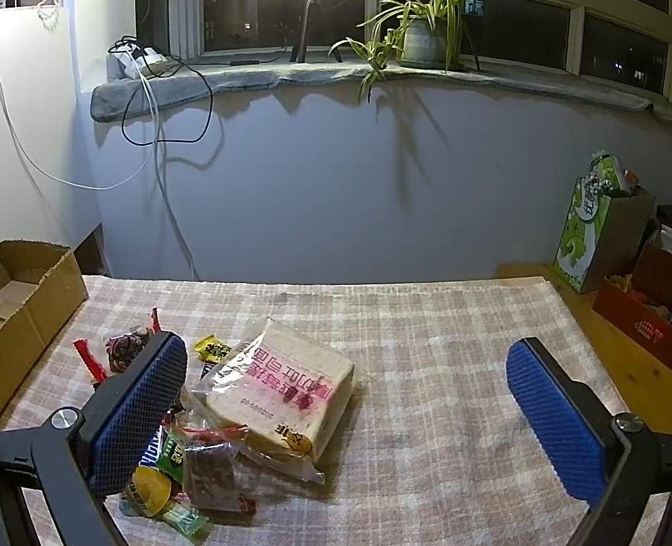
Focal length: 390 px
Point 283,440 appears at a camera distance of 8.7 in.
Measured point to point, the bagged sliced bread @ 282,400 and point 32,382 are 10.1 in apart.
The bagged sliced bread @ 282,400 appears at a camera distance of 10.0 in.
Judging by eye, point 482,312 is 15.1 in from the camera.
Measured point to point, point 398,428 and point 276,44 are 55.3 in apart.
The z-distance from the camera to point 43,272 is 15.2 in.
From where the picture was taken, point 276,44 is about 49.5 in away.
The estimated depth of point 398,428 from the camera is 10.9 in.
